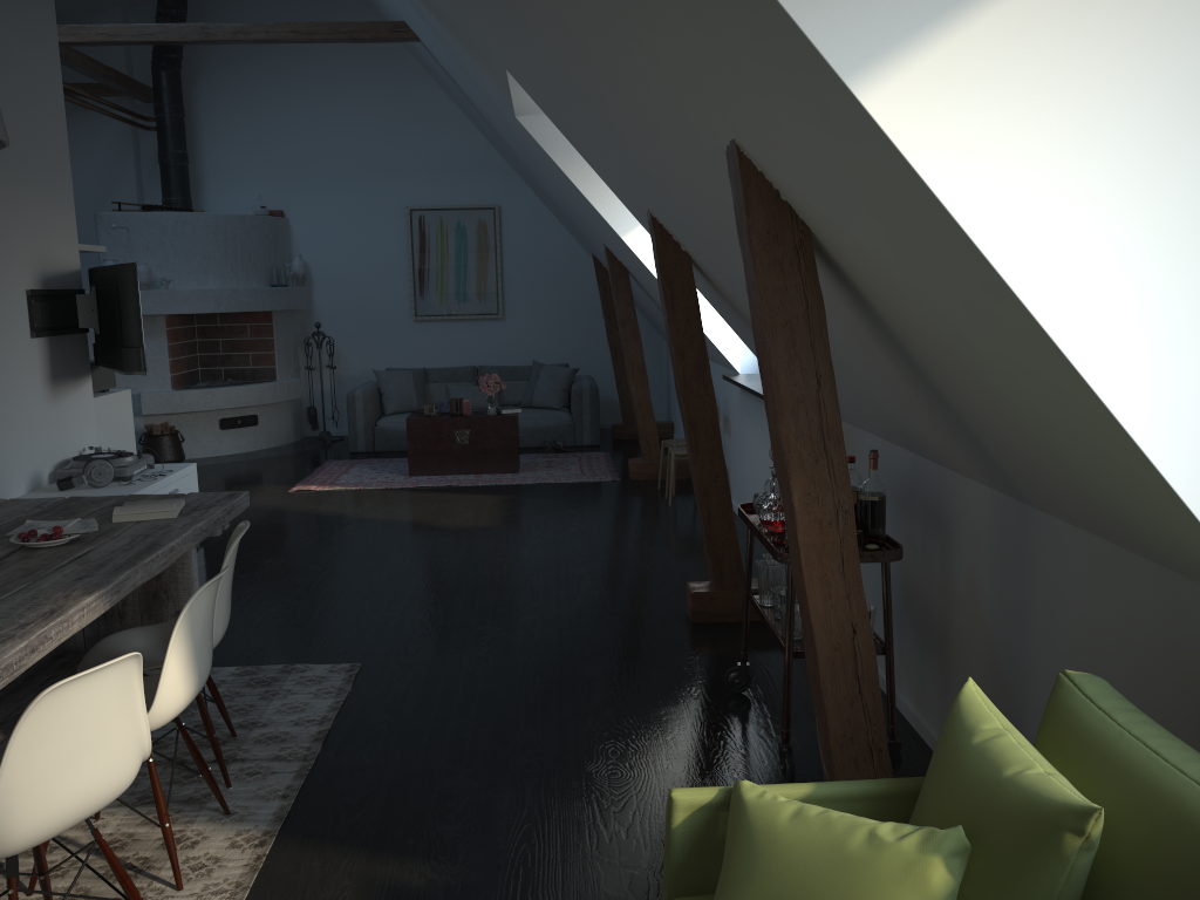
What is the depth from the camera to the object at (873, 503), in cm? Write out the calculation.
Opposite edges: (872, 449), (872, 543)
Actual size across the line of sight ≈ 29.3 cm
Size in the image = 543 - 449 = 94 px
Focal length ≈ 1040 px
Distance from the camera = focal length * actual size / size in the image = 1040 * 29.3 / 94 = 324.2 cm
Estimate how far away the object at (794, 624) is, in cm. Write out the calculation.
Opposite edges: (794, 599), (797, 640)
Actual size across the line of sight ≈ 13.5 cm
Size in the image = sqrt((797 - 794)^2 + (640 - 599)^2) = 41 px
Distance from the camera = focal length * actual size / size in the image = 1040 * 13.5 / 41 = 342.4 cm
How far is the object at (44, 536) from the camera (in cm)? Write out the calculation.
Opposite edges: (10, 540), (79, 534)
Actual size across the line of sight ≈ 21.9 cm
Size in the image = sqrt((79 - 10)^2 + (540 - 534)^2) = 69 px
Distance from the camera = focal length * actual size / size in the image = 1040 * 21.9 / 69 = 330.1 cm
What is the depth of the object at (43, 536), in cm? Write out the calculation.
Opposite edges: (17, 536), (63, 532)
Actual size across the line of sight ≈ 14.6 cm
Size in the image = sqrt((63 - 17)^2 + (536 - 532)^2) = 46 px
Distance from the camera = focal length * actual size / size in the image = 1040 * 14.6 / 46 = 330.1 cm
